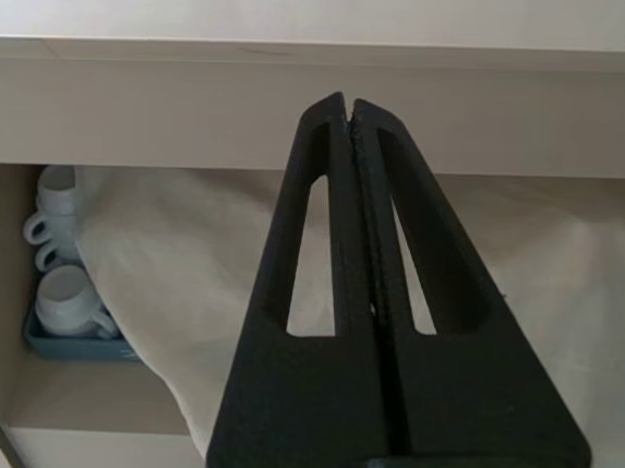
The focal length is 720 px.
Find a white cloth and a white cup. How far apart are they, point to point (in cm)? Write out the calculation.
White cloth: pixel (623, 259), depth ≈ 66.0 cm
White cup: pixel (71, 313), depth ≈ 75.5 cm
Offset in the image plane ≈ 54.6 cm
Depth offset = 75.5 - 66.0 = 9.5 cm
Total distance = √(offset in the image plane² + depth offset²) = √(54.6² + 9.5²) = 55.4 cm
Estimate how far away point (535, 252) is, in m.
0.659
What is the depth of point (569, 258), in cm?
65.6
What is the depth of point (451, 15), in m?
0.406
